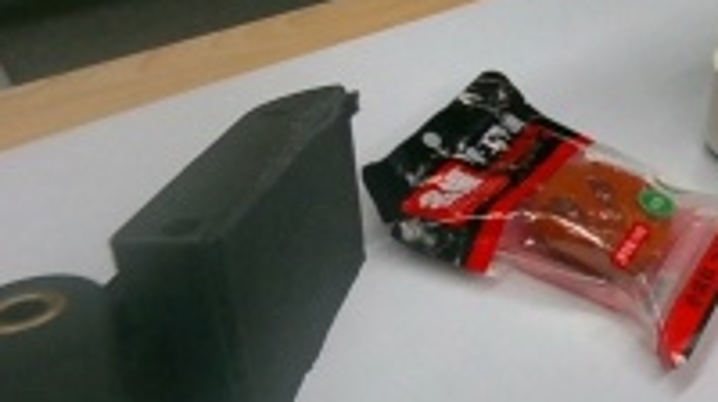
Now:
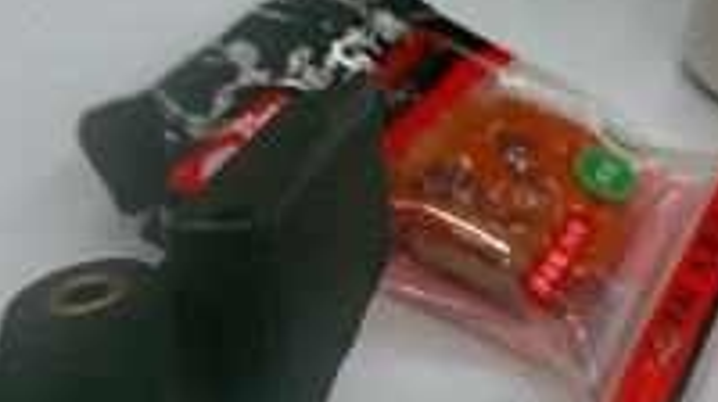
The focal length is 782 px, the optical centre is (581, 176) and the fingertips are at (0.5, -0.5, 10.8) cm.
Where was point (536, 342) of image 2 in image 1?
[619, 296]
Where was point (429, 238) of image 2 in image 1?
[554, 236]
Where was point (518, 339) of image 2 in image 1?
[608, 295]
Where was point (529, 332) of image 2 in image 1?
[615, 289]
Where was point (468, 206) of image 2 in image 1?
[576, 218]
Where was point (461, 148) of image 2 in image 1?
[569, 189]
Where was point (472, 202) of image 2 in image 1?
[578, 217]
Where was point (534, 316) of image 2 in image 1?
[618, 278]
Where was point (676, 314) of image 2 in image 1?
[702, 282]
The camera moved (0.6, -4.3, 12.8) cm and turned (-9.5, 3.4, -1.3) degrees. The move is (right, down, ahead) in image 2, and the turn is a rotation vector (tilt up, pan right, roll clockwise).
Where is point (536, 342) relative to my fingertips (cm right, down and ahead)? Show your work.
Match in image 1: (619, 296)
Lens distortion: small
Without the rotation = (619, 296) rotated by (9.5, -3.4, 1.3) degrees = (571, 166)
Shift in y = 166 - 342 = -176 px
Pixels from centre = 166 - 176 = -10 px
Depth = (focal length · move down - pixels from centre · move ahead) / shift = (782 · (-4.3) - (-10) · 12.8) / (-176) = (-3362.6 - (-128)) / (-176) = -3234.6 / (-176) = 18.4 cm
Right of the camera = (x - centre x) · depth / focal length = (536 - 581) · 18.4 / 782 = -1.1 cm
Down from the camera = (y - centre y) · depth / focal length = (342 - 176) · 18.4 / 782 = 3.9 cm
From the fingertips = (right, down, depth) - fingertips = (-1.1, 3.9, 18.4) - (0.5, -0.5, 10.8) = (-1.6, 4.4, 7.6) cm
Is that point where the fingertips would close? no
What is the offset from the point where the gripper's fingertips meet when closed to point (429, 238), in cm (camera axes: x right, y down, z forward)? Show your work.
Match in image 1: (554, 236)
Lens distortion: small
Without the rotation = (554, 236) rotated by (9.5, -3.4, 1.3) degrees = (507, 105)
Shift in y = 105 - 238 = -133 px
Pixels from centre = 105 - 176 = -71 px
Depth = (focal length · move down - pixels from centre · move ahead) / shift = (782 · (-4.3) - (-71) · 12.8) / (-133) = (-3362.6 - (-908.8)) / (-133) = -2453.8 / (-133) = 18.4 cm
Right of the camera = (x - centre x) · depth / focal length = (429 - 581) · 18.4 / 782 = -3.6 cm
Down from the camera = (y - centre y) · depth / focal length = (238 - 176) · 18.4 / 782 = 1.5 cm
From the fingertips = (right, down, depth) - fingertips = (-3.6, 1.5, 18.4) - (0.5, -0.5, 10.8) = (-4.1, 2.0, 7.6) cm
Is that point where the fingertips would close? no
